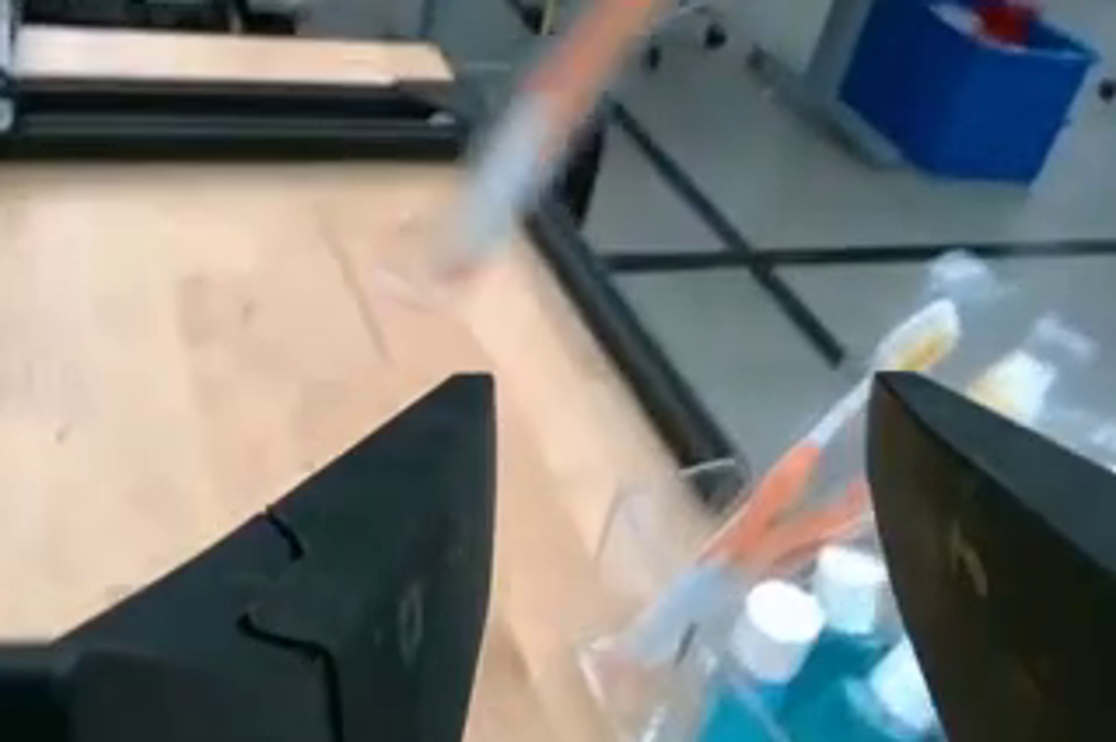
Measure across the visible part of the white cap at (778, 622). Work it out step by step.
Real size ≈ 3.0 cm
Edges: (751, 677), (796, 586)
Apparent size = √((796 − 751)² + (677 − 586)²) = 102 px
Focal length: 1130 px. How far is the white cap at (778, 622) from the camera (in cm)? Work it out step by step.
Depth = focal length × real size / apparent size = 1130 × 3.0 / 102 = 33.2 cm
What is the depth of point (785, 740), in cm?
32.4
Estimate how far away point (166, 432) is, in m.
0.477
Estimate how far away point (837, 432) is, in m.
0.363
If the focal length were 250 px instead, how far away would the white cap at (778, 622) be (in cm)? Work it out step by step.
Depth = focal length × real size / apparent size = 250 × 3.0 / 102 = 7.4 cm
